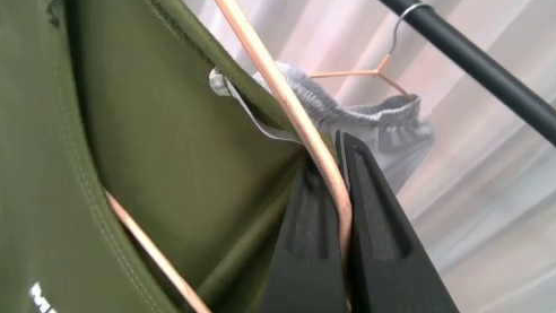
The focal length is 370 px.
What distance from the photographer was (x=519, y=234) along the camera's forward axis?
1.030 meters

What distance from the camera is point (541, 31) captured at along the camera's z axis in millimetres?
852

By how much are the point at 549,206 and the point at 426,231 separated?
363 mm

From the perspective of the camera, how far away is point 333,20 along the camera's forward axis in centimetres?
118.3

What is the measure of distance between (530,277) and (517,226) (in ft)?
0.600

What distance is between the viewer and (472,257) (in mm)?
1129

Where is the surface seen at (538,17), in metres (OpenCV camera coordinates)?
(0.645, -0.345, 0.847)

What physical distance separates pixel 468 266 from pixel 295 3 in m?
1.054

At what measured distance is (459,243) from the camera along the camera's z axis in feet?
3.694

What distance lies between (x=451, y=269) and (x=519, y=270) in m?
0.202

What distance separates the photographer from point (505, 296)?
112.2cm

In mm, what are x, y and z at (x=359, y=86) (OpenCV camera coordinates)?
(273, -235, 1196)

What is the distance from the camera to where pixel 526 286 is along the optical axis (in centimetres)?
107.3

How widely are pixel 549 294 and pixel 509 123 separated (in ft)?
1.815

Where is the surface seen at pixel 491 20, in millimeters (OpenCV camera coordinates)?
(559, -357, 909)

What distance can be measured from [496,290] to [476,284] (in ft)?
0.205

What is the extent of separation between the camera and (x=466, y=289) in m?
1.195

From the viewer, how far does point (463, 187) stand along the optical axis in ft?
3.524
